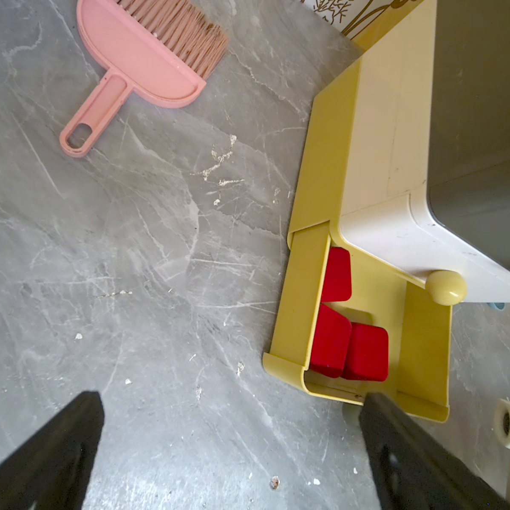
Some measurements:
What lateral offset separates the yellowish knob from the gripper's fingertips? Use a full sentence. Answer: Compared with the fingertips, the yellowish knob sits off to the side by 183 mm to the right.
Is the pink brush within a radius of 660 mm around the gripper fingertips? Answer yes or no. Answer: Yes
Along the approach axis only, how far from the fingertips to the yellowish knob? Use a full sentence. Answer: The approach depth from the fingertips to the yellowish knob is about 134 mm.
